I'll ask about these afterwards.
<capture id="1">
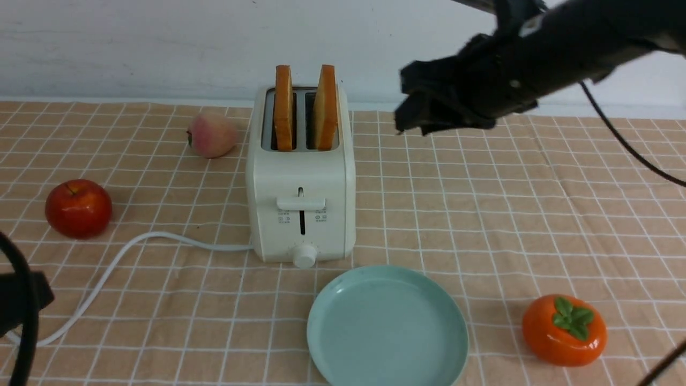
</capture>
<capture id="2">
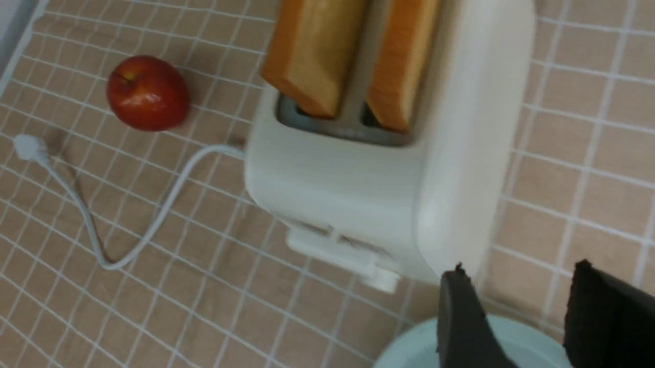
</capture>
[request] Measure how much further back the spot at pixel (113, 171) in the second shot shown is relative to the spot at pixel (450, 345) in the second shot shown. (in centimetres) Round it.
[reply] 48
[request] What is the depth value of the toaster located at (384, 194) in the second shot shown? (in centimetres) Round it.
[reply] 24
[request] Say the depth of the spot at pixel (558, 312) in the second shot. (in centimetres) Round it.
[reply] 34
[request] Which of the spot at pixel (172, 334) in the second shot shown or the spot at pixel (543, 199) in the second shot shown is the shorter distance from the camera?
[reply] spot at pixel (543, 199) in the second shot shown
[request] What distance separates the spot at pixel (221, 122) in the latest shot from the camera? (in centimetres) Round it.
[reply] 52
